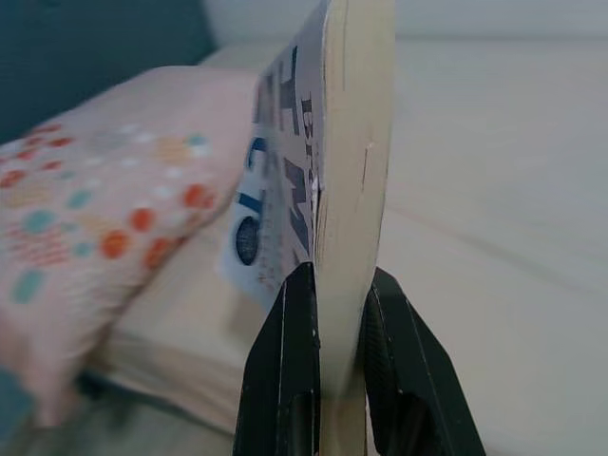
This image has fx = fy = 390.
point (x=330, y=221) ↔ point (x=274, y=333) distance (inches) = 1.0
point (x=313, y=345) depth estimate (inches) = 2.8
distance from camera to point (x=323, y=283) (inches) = 3.1
